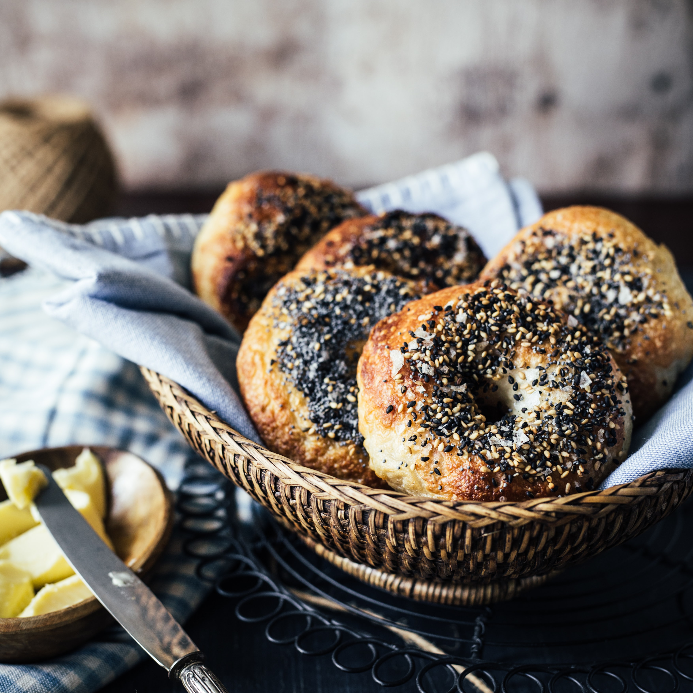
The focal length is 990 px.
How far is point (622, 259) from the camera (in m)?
0.424
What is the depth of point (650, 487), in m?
0.339
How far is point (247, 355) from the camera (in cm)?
41.0
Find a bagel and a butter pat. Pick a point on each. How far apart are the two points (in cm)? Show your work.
Bagel: pixel (490, 398), depth ≈ 38.8 cm
Butter pat: pixel (57, 597), depth ≈ 36.4 cm
Offset in the image plane ≈ 17.7 cm
Depth offset = 38.8 - 36.4 = 2.4 cm
Straight-line distance = sqrt(offset in the image plane^2 + depth offset^2) = sqrt(17.7^2 + 2.4^2) = 17.9 cm
